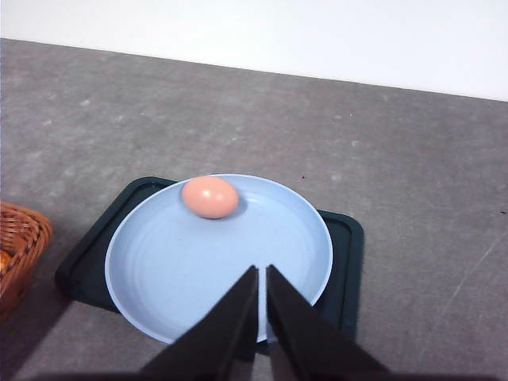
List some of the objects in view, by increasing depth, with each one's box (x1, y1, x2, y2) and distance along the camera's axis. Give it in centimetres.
1. brown wicker basket: [0, 202, 52, 321], 30.7 cm
2. black tray: [55, 177, 364, 340], 32.7 cm
3. light blue plate: [105, 174, 333, 344], 33.0 cm
4. orange egg-shaped object: [182, 176, 239, 219], 35.0 cm

